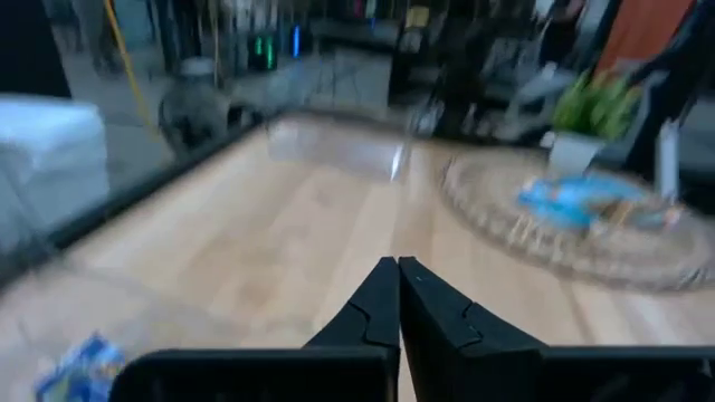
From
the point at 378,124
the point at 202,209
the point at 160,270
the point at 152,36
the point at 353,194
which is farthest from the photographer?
the point at 152,36

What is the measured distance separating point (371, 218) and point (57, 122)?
1406 millimetres

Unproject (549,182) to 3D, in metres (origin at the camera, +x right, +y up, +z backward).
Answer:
(0.315, 0.037, -0.601)

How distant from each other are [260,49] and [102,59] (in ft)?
5.545

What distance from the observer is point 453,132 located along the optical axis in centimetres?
74.1

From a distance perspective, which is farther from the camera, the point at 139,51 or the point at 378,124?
the point at 139,51

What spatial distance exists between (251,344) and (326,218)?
0.660 feet

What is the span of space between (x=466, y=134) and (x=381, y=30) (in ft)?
2.120

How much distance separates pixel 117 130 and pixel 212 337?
326.4 centimetres

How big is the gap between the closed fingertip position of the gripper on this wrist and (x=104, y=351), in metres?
0.222

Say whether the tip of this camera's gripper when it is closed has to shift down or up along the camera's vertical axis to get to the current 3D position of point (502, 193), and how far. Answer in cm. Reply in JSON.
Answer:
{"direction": "up", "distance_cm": 3.6}

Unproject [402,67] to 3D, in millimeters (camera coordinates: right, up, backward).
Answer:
(134, 436, -1147)

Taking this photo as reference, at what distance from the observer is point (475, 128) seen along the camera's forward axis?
2.449 ft

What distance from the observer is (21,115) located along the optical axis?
4.319 ft

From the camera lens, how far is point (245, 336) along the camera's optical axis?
29.1 cm

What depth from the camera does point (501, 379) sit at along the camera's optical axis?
4.5cm

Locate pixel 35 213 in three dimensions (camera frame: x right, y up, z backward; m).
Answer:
(-1.210, -0.034, -1.331)

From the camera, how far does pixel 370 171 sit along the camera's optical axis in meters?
0.581

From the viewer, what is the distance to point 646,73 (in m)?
0.628

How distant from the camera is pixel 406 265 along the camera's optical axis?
100 mm

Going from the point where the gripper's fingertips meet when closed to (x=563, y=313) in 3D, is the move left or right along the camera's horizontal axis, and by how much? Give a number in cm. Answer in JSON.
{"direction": "right", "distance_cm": 18.8}

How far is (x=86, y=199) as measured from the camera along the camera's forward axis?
4.614 feet

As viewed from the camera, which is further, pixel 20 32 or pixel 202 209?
pixel 20 32

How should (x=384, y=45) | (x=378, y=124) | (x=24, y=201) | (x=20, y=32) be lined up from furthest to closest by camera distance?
(x=20, y=32) > (x=24, y=201) > (x=384, y=45) > (x=378, y=124)

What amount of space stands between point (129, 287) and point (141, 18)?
4.843m

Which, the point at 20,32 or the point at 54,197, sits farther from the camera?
the point at 20,32

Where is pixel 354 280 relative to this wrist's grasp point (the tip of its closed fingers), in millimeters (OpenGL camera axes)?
(-16, -57, -252)
